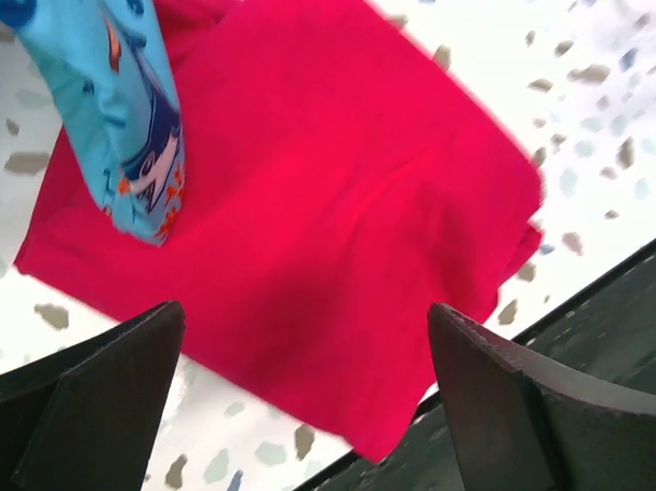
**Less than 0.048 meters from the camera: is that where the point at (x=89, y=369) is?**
no

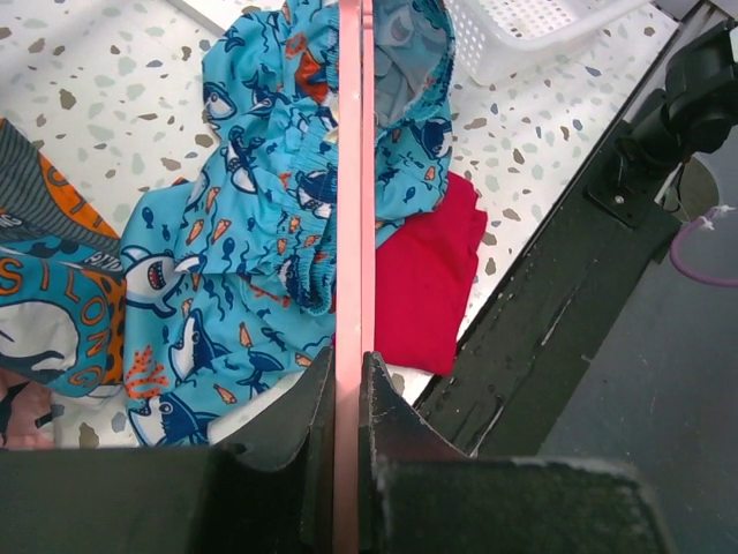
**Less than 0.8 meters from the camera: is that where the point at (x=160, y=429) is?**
yes

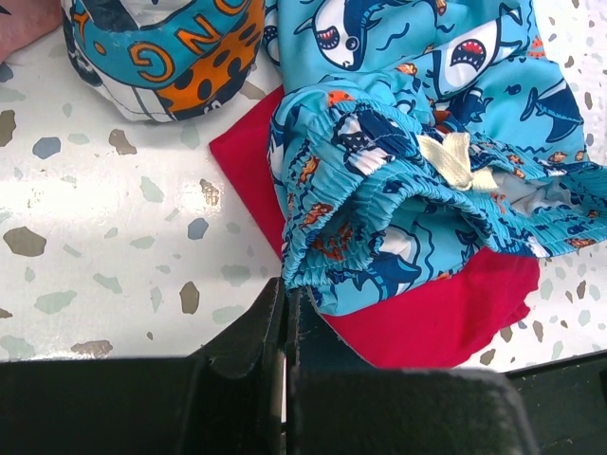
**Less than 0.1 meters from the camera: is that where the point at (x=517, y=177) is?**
no

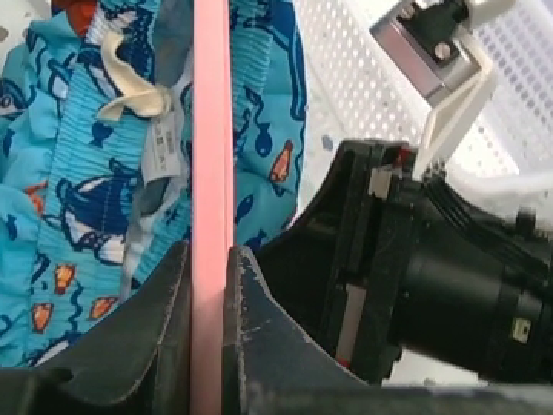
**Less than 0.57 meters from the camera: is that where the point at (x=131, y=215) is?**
yes

